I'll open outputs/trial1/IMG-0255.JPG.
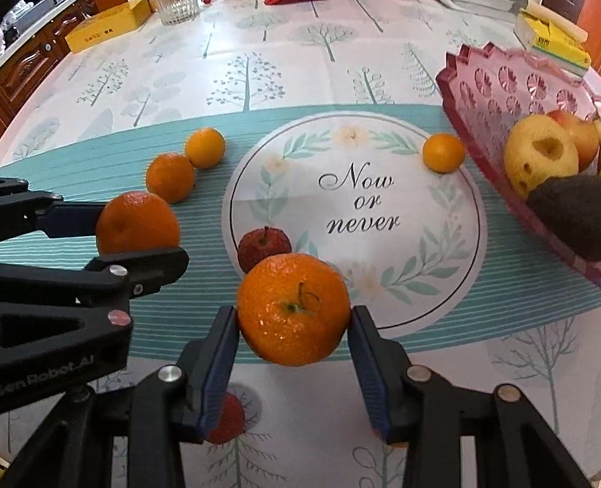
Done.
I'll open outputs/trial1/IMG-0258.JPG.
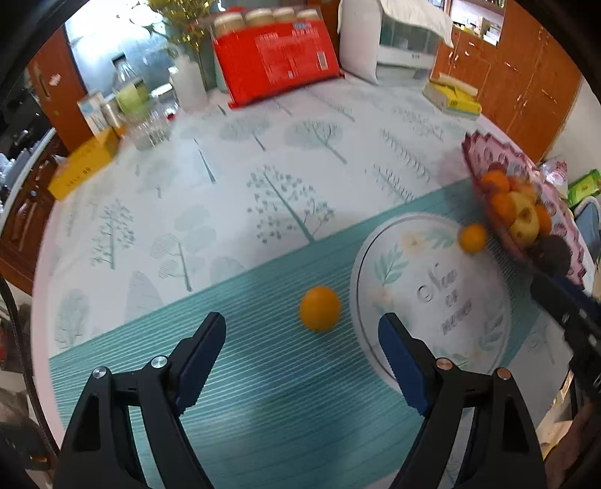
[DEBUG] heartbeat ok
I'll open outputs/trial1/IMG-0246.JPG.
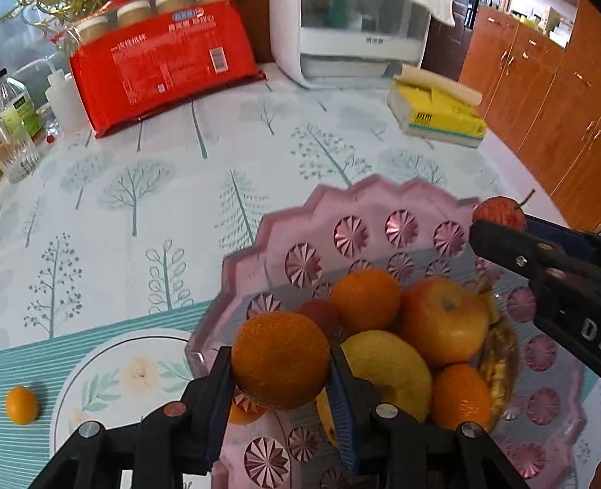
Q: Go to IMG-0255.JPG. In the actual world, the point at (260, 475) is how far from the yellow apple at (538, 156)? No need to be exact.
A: 282 mm
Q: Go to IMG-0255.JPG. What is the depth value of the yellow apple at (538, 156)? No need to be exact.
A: 177 mm
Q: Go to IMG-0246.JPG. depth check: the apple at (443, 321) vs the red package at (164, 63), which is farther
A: The red package
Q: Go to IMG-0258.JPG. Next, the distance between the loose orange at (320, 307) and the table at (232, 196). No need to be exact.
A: 167 mm
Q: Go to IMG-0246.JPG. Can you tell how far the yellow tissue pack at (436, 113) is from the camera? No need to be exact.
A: 343 mm
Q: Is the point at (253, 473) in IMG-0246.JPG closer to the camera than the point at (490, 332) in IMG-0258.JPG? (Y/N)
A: Y
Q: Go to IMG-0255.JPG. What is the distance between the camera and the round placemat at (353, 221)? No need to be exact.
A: 221 mm
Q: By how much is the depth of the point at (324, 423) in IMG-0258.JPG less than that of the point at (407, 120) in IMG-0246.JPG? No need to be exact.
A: 216 mm
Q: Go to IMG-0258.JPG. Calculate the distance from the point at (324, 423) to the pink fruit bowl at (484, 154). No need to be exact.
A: 401 mm
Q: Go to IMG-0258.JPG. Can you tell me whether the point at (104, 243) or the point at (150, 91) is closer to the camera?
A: The point at (104, 243)
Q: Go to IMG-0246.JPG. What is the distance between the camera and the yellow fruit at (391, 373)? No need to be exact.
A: 129 mm
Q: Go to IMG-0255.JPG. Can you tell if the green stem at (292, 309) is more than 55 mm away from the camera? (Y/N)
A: Y
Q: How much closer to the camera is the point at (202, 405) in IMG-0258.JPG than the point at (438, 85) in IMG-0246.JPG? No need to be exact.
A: 192 mm
